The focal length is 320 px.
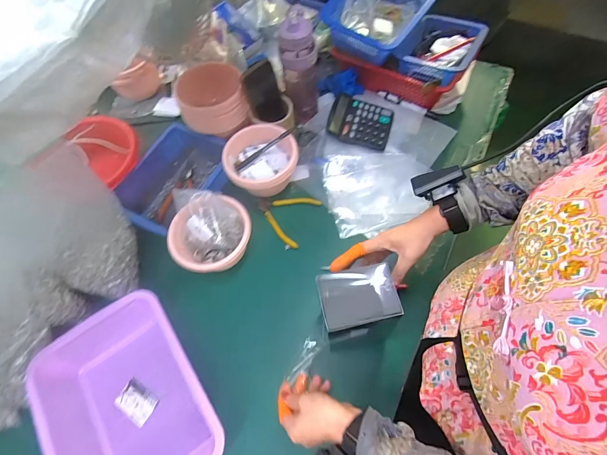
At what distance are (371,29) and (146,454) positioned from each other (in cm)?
101.1

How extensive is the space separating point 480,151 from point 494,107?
0.17 meters

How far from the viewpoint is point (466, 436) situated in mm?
345

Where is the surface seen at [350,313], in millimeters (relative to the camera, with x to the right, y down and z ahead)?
(60, 112, 414)

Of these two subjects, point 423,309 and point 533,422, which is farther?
point 423,309

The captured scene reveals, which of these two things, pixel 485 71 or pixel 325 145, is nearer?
pixel 325 145

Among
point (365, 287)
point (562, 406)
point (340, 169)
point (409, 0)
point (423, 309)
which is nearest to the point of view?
point (562, 406)

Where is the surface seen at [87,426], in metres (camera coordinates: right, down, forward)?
(-0.361, 0.332, 0.532)

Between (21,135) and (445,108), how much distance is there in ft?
2.77

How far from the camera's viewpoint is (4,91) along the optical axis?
8.08 inches

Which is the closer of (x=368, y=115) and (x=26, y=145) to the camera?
(x=26, y=145)

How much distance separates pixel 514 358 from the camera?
0.23 meters

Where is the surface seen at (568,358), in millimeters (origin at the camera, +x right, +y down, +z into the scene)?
(162, 80, 195)

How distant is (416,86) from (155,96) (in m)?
0.71

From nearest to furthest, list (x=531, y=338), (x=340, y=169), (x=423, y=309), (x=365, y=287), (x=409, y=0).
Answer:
(x=531, y=338) < (x=365, y=287) < (x=423, y=309) < (x=340, y=169) < (x=409, y=0)

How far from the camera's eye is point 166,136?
0.76m

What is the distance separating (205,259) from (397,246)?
15.22 inches

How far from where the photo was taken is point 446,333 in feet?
1.27

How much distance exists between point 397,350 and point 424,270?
0.16 metres

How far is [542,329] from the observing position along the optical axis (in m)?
0.22

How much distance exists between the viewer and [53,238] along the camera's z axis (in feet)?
1.97

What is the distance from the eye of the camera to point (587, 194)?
0.23m

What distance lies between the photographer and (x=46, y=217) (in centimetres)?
58.5
